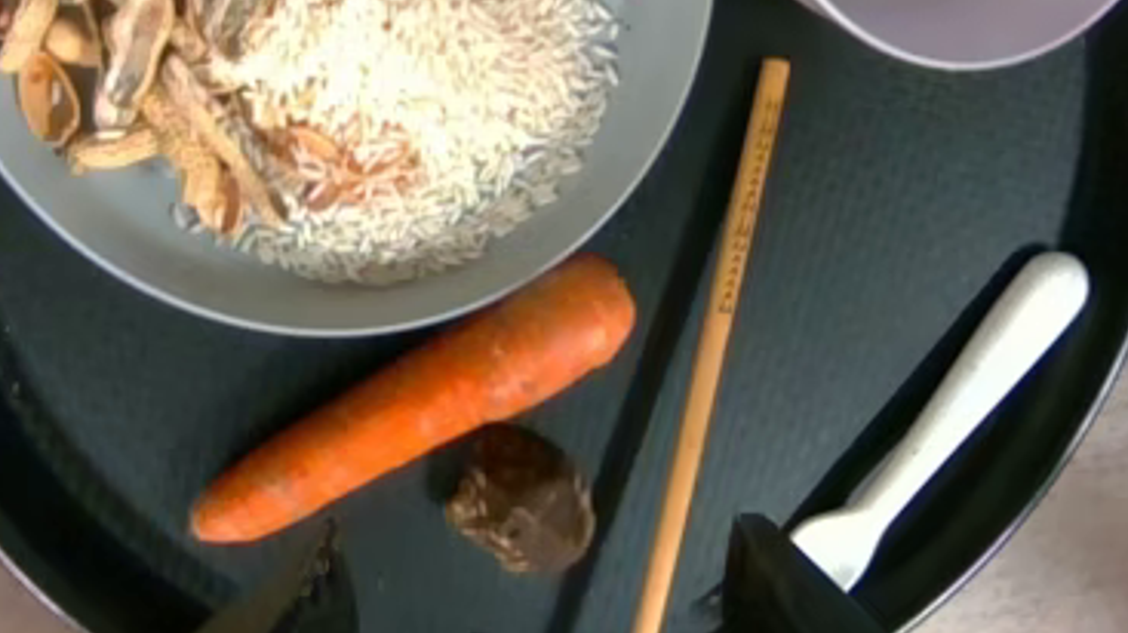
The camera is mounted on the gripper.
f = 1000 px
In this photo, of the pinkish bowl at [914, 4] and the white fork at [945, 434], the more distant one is the white fork.
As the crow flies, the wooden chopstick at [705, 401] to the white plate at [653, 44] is 10.1 cm.
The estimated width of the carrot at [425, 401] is 2.6 cm.
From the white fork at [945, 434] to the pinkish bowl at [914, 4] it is 13.8 cm.
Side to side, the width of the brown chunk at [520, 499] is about 4.2 cm.
